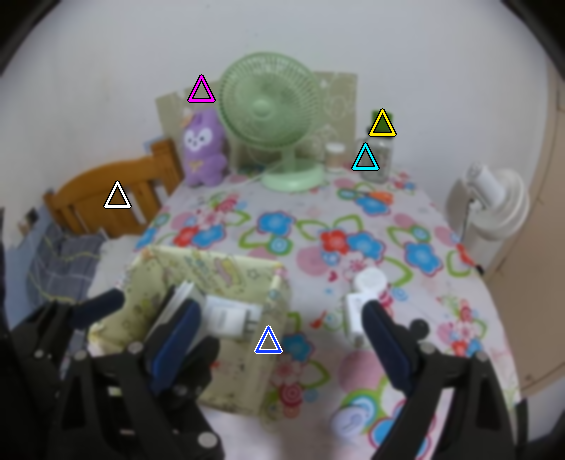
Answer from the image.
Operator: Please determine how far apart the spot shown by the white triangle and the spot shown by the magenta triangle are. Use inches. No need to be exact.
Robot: 21
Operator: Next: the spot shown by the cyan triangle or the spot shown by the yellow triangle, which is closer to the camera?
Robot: spot shown by the yellow triangle
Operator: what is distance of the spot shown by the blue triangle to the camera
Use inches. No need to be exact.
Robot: 7
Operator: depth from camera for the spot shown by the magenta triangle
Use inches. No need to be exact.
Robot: 19
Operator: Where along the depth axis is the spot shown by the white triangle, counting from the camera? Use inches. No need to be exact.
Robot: 27
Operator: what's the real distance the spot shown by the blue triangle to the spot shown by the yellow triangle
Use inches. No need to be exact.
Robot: 20
